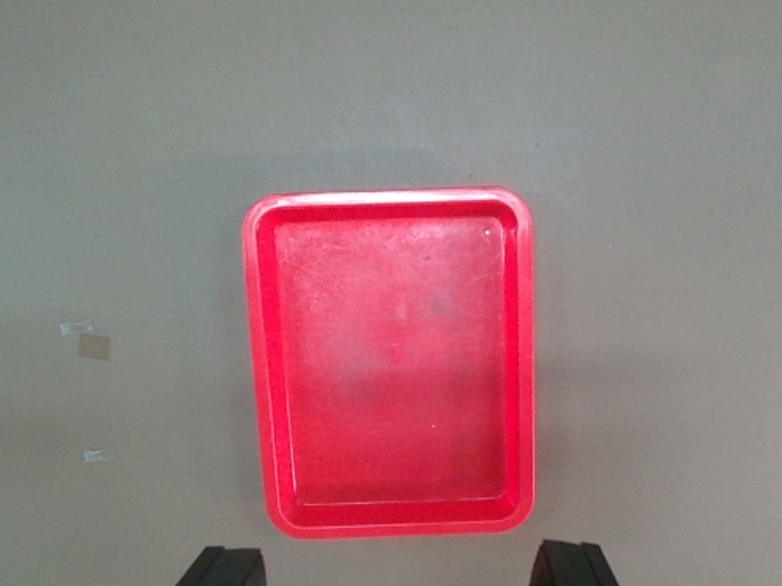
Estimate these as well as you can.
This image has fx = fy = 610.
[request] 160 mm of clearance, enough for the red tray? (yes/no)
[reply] No
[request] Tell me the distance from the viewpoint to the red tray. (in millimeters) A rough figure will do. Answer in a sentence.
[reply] Judging by eye, the red tray is 593 mm from the camera.
